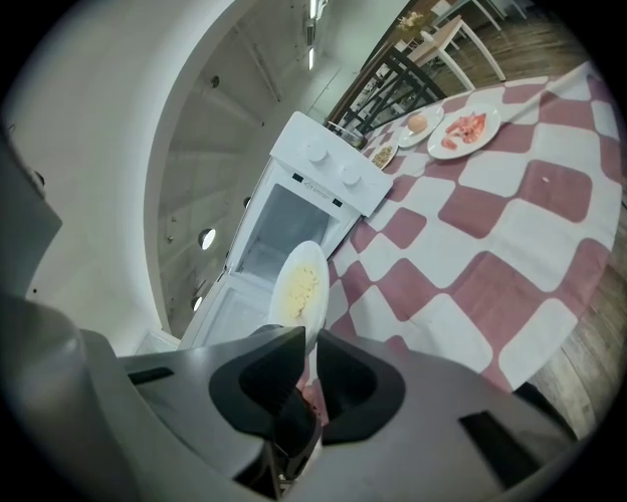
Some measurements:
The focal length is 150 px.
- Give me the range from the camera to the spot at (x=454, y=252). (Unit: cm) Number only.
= 14.1
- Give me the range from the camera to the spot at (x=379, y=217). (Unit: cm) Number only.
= 30.4
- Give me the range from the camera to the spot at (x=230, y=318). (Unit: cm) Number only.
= 31.5
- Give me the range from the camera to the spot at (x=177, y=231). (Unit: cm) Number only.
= 262.7
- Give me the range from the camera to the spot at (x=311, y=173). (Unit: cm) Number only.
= 26.0
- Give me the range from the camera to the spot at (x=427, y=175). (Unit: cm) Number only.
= 22.2
